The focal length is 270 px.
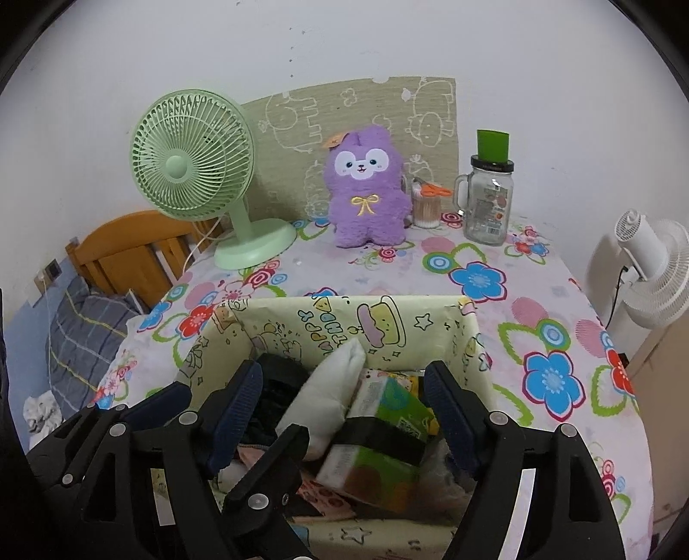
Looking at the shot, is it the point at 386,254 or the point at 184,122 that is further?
the point at 386,254

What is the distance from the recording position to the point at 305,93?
39.0 centimetres

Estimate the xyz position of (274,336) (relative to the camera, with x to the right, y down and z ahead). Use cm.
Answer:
(-5.6, 3.4, 21.5)

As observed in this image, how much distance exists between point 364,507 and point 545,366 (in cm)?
22.3

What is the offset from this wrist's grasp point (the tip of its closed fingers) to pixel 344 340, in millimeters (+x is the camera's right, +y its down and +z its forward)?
(0, -1, 75)

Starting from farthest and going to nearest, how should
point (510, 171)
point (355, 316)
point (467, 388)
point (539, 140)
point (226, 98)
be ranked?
point (539, 140) → point (510, 171) → point (226, 98) → point (355, 316) → point (467, 388)

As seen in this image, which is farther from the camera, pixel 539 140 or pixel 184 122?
pixel 539 140

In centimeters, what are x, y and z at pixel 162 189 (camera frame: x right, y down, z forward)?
(-27.3, -16.0, 31.1)

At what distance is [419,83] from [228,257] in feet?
1.569

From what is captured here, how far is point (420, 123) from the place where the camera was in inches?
15.85

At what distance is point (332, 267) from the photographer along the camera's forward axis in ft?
1.313

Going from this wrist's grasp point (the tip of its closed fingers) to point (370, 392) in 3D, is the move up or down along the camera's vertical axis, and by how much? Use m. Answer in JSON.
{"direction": "down", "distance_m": 0.019}

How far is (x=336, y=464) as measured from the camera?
11.5cm

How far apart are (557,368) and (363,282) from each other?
0.270 metres

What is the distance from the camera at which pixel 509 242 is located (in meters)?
0.389

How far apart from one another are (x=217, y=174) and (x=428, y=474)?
39.3 cm

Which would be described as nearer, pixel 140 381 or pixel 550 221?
pixel 140 381

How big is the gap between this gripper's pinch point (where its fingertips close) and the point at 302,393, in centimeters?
4.1

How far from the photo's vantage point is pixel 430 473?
4.31 inches

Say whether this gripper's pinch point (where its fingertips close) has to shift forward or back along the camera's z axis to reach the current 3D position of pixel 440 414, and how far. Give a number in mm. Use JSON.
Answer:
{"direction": "back", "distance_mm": 37}

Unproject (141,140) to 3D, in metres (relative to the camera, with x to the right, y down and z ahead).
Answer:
(-0.298, -0.229, 0.257)

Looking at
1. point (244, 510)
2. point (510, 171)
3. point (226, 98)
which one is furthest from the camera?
point (510, 171)

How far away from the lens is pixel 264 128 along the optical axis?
44.4cm

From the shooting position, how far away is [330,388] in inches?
5.93

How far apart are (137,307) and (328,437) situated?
0.971 m

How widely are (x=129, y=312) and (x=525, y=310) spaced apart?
3.479 ft

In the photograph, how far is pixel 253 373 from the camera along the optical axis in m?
0.106
